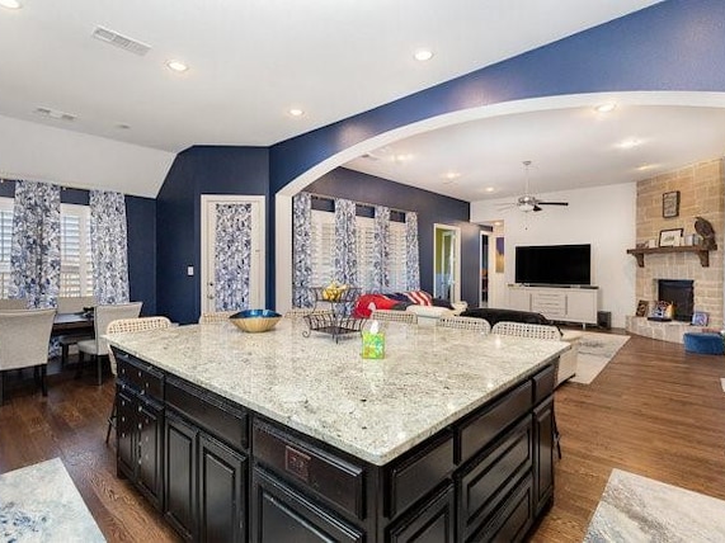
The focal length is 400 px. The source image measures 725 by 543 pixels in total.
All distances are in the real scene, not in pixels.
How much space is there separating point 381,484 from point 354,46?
3.04 m

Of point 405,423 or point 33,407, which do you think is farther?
point 33,407

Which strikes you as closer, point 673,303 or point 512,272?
point 673,303

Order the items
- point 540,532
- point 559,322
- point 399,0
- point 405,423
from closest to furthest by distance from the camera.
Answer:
point 405,423 → point 540,532 → point 399,0 → point 559,322

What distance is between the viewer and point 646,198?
7.97 m

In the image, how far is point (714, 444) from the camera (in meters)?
3.17

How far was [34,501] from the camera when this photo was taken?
4.63ft

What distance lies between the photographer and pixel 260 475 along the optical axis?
1.39 metres

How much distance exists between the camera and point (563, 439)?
127 inches

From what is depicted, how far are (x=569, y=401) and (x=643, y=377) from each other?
5.21ft

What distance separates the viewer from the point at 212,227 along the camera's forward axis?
5.53 metres

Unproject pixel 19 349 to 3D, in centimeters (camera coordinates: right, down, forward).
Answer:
(-343, 78, 382)

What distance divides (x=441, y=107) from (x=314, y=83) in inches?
47.0

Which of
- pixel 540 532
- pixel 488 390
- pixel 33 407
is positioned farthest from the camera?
pixel 33 407

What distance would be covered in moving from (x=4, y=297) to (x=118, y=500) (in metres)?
4.52

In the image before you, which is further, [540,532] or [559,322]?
[559,322]

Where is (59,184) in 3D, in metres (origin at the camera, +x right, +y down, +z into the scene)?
(-4.36, -1.25, 5.50)

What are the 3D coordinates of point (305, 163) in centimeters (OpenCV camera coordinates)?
(-73, -138, 501)

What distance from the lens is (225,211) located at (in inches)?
218

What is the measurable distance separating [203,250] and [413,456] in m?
5.02

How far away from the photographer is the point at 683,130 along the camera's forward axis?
517 centimetres

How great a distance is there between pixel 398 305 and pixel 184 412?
4.65m

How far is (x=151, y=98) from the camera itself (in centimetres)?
394
